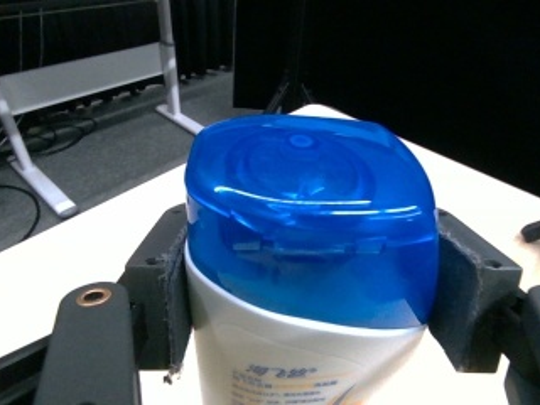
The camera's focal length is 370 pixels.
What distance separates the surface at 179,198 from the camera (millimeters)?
478 mm
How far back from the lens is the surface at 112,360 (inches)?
2.1 in
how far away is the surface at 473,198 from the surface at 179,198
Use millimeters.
412 mm
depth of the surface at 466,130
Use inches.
34.1 in
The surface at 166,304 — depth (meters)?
0.072 m
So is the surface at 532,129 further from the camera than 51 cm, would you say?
yes
